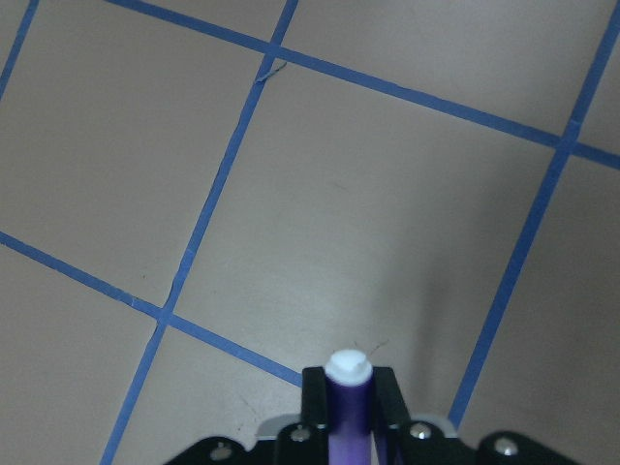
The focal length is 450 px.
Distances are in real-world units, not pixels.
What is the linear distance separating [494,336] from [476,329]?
14mm

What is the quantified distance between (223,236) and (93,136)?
0.153 metres

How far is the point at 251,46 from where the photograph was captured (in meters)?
0.380

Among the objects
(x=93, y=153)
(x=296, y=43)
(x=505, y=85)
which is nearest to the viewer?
(x=505, y=85)

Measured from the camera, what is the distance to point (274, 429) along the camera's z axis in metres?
0.117

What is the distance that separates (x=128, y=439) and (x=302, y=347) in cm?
17.0

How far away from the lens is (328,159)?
36.2cm

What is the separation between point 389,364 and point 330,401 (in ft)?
0.720

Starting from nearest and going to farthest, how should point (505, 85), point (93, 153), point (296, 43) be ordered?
point (505, 85), point (296, 43), point (93, 153)

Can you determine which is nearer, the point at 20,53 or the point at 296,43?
the point at 296,43

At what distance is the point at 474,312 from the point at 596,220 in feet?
0.359

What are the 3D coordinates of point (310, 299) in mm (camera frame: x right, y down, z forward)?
(-2, 52, 358)

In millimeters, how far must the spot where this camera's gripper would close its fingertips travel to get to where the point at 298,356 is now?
202

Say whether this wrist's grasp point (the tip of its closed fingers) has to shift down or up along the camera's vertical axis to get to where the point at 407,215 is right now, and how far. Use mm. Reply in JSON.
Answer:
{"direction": "up", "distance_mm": 72}

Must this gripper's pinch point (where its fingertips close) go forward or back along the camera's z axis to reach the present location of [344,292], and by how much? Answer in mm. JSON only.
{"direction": "forward", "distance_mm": 193}

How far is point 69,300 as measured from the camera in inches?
15.55

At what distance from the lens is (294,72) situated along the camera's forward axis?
1.219 feet

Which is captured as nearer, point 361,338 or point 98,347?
point 361,338

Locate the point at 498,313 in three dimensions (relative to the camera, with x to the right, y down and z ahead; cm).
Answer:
(13.7, 5.9, 33.2)

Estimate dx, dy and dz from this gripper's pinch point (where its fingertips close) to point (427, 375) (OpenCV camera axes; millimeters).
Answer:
(74, 49, 178)

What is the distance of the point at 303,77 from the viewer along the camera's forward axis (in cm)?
37.0

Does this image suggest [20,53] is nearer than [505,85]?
No

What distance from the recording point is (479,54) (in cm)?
34.6

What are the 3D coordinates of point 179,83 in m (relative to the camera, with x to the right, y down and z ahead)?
(-0.115, -0.130, 0.389)

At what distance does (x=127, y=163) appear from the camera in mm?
393

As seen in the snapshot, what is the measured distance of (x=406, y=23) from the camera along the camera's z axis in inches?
14.09

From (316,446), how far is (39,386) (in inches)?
15.14
